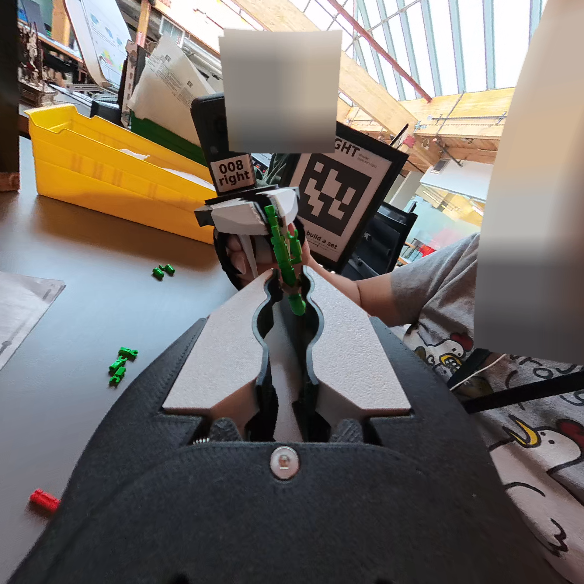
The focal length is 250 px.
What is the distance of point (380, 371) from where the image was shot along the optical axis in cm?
7.3

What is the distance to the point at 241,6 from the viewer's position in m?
4.306

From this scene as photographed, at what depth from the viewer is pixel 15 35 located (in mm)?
259

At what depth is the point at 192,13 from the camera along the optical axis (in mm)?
4874

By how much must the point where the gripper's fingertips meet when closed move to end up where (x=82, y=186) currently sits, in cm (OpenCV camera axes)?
(-30.3, -13.9, 20.2)

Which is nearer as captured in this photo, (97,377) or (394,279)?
(97,377)

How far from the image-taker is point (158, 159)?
1.727 feet

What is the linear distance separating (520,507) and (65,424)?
379 millimetres

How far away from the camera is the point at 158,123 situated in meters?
0.637

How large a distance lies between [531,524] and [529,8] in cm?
607.2

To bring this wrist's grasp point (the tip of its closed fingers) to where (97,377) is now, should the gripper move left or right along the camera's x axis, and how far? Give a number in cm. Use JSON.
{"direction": "left", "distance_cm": 14.9}

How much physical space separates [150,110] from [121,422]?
805 mm

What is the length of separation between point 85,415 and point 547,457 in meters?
0.386

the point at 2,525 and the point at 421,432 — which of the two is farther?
the point at 2,525

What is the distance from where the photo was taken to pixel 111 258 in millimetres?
311

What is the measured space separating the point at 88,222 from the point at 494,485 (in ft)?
1.535

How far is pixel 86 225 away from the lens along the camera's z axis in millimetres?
342

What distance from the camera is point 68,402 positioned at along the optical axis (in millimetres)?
166

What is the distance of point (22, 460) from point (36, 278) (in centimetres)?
17.2

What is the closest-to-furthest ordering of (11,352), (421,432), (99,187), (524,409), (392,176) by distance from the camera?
(421,432) → (11,352) → (524,409) → (99,187) → (392,176)

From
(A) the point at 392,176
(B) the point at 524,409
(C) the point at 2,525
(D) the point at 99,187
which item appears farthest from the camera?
(A) the point at 392,176

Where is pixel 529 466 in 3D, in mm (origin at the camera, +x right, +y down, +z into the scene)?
(226, 166, 233)

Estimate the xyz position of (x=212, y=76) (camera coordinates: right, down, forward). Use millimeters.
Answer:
(-1545, -4175, 4740)

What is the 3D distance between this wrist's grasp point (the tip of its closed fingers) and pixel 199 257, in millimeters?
319

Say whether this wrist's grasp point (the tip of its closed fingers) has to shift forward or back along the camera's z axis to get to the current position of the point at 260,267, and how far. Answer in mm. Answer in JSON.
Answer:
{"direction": "forward", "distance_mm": 90}

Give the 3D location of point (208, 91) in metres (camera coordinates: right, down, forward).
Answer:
(-0.203, -0.490, 0.597)

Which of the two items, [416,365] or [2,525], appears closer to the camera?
[416,365]
